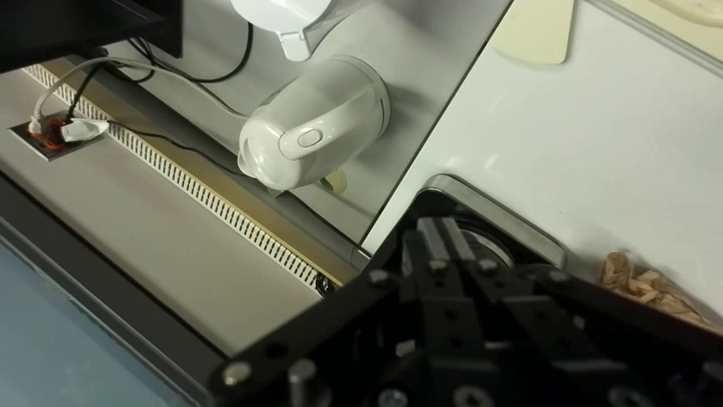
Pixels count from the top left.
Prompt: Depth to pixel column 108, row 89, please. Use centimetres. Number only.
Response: 94.8

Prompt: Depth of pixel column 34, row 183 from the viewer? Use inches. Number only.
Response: 30.8

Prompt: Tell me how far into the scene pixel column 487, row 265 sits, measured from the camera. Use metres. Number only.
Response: 0.131

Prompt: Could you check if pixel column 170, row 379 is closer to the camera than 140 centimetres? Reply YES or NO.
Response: YES

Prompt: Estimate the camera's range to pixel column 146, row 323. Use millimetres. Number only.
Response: 665

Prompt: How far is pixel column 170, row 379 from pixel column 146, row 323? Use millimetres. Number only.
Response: 98

